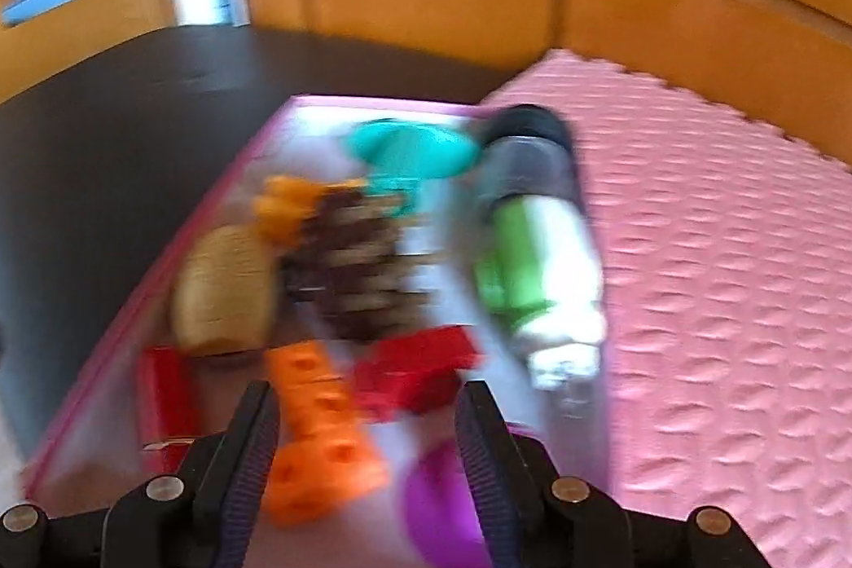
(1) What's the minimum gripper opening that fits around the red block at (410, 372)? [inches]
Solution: 1.8 in wide.
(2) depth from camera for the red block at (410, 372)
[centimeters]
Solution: Approximately 16.3 cm.
